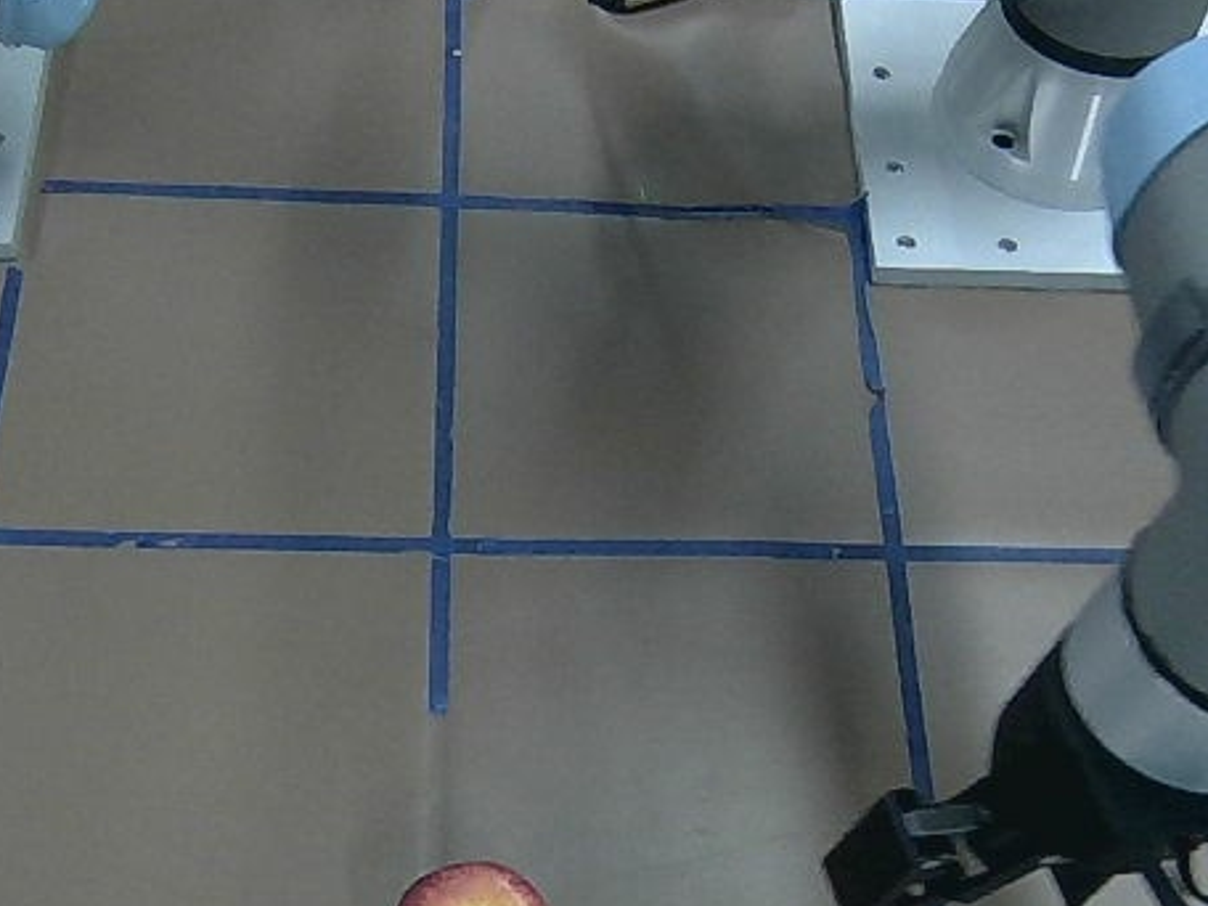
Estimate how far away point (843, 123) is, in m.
1.14
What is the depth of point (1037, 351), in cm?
104.9
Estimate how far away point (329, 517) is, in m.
0.98
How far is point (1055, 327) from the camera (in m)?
1.06
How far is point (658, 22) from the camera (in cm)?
115.9
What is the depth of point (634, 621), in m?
0.95
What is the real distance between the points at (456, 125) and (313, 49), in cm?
11.4
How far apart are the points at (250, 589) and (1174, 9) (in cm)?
58.4
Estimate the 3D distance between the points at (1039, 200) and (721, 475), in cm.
27.2
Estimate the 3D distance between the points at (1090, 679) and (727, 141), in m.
0.66
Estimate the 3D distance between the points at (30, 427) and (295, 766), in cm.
25.5
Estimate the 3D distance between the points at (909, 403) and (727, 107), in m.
0.24
